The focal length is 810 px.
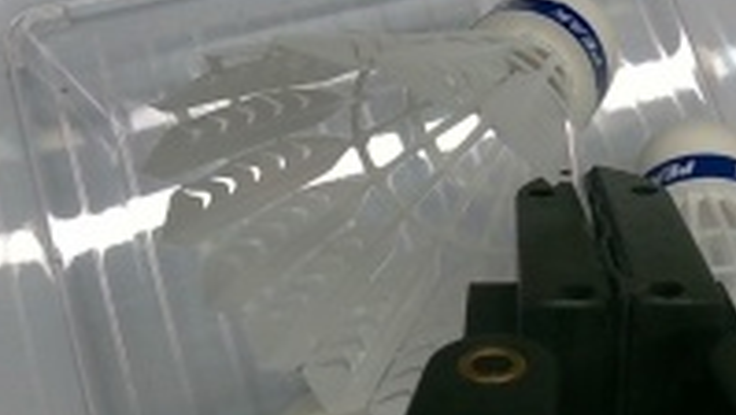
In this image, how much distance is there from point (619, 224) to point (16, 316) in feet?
0.431

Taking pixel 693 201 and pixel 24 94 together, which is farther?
pixel 24 94

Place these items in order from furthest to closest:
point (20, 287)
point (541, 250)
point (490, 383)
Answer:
point (20, 287)
point (541, 250)
point (490, 383)

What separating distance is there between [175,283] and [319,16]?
0.070 meters

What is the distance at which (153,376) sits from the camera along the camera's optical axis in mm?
174

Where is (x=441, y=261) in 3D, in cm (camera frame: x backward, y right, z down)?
(-14.0, 1.3, 0.9)

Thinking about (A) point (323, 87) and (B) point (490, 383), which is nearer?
(B) point (490, 383)

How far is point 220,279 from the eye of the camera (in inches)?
5.92

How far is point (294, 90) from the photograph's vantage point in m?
0.156

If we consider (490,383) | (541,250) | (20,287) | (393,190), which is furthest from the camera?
(20,287)

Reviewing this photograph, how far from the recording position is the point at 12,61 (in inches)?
7.76

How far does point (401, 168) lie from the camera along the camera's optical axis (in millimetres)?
147

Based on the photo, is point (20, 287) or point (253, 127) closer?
point (253, 127)

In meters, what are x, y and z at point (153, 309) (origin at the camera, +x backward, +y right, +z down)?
(-0.179, -0.044, 0.022)

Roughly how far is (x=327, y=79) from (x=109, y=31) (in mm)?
68

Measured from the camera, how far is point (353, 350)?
0.140m

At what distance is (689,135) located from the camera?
0.156 m

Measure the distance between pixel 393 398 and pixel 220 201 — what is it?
0.049 m

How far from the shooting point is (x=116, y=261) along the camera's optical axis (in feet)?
0.597

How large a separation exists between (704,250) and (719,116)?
0.224 feet

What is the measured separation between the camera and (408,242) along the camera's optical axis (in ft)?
0.469

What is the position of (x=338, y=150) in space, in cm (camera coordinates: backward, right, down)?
(-15.2, -0.5, -1.0)

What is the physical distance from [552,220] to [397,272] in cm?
4.3
